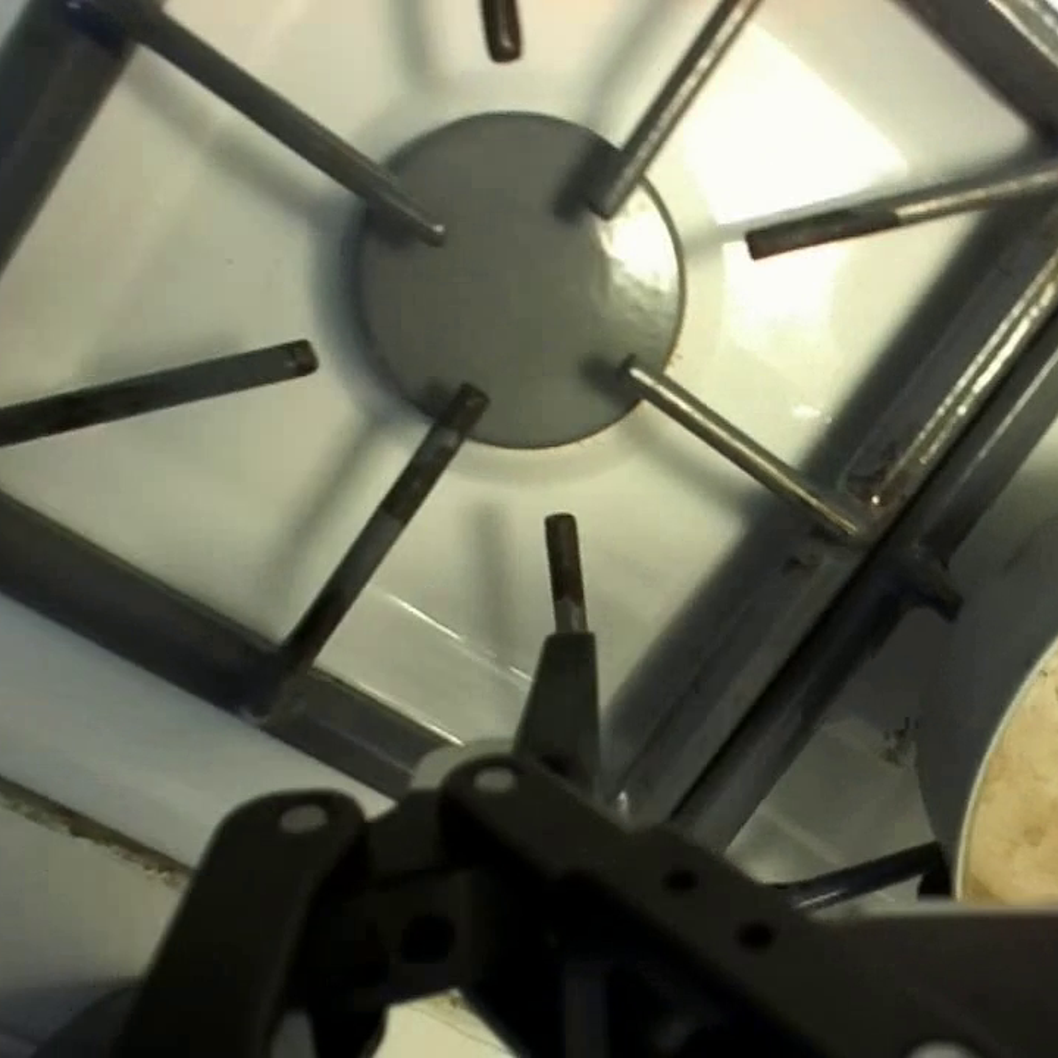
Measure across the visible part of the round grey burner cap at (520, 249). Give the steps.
Real span ≈ 7.9 cm
Edges: (520, 113), (520, 447)
Span in pixels = 447 - 113 = 334 px
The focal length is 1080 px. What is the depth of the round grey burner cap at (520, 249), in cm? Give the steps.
Distance = focal length * real span / span in pixels = 1080 * 7.9 / 334 = 25.5 cm
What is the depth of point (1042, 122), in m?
0.278
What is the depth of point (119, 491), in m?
0.270
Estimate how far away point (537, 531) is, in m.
0.306
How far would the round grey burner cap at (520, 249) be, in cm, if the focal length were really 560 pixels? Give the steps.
Distance = focal length * real span / span in pixels = 560 * 7.9 / 334 = 13.2 cm
